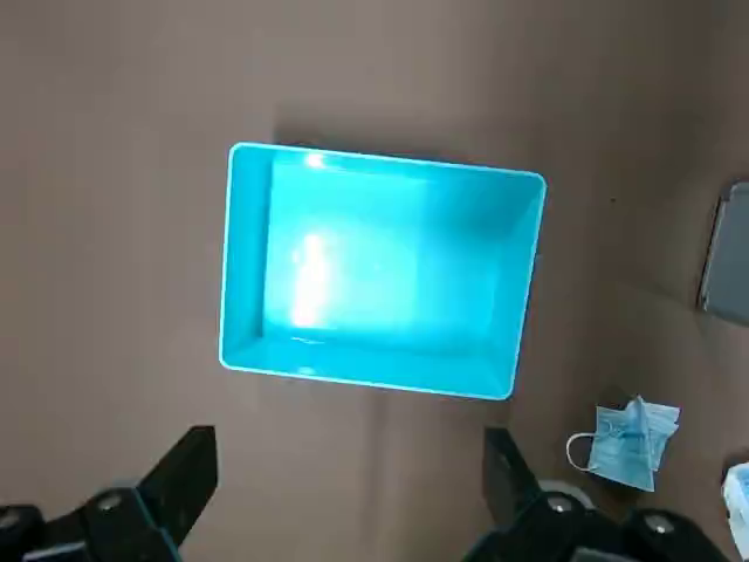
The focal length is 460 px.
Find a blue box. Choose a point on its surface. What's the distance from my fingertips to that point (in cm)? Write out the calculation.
Where the fingertips would meet: at (352, 434), depth ~ 15.6 cm
Blue box: at (378, 269), depth ~ 57.3 cm
Ahead = object depth - fingertip depth = 57.3 - 15.6 = 41.7 cm
Right of the fingertips ~ 1.1 cm
Down from the fingertips ~ -7.3 cm
Total distance = sqrt(ahead**2 + right**2 + down**2) = sqrt(41.7**2 + 1.1**2 + (-7.3)**2) = 42.3 cm
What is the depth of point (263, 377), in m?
0.601
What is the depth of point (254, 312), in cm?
57.1
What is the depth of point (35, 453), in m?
0.629
